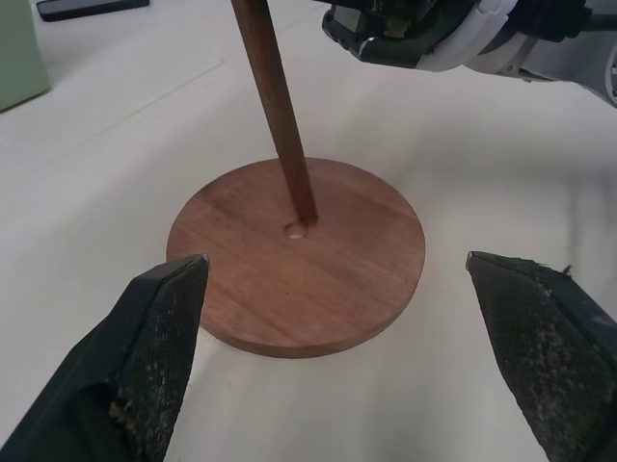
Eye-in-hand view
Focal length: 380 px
Work out how far the spot at pixel (373, 45) is from the camera's viewpoint. Use centimetres. Round it. Say it as you would aloud.
Fourteen centimetres.

Length of the straight line joining the spot at pixel (549, 313) and the spot at pixel (526, 62) (centimetres)? Round it. Say it as you would aloud.
Fifteen centimetres.

Which is nearer to the camera, would you say: the spot at pixel (549, 313) or the spot at pixel (238, 205)?
The spot at pixel (549, 313).

Using depth, how far is the spot at pixel (387, 434) from the spot at pixel (299, 263) (centimetres)? Round it. Say it as you would aloud.
Nine centimetres.

From the camera's viewpoint, is the spot at pixel (526, 62) closer in than the spot at pixel (387, 434)? Write 1 for yes and 0 for no.
0

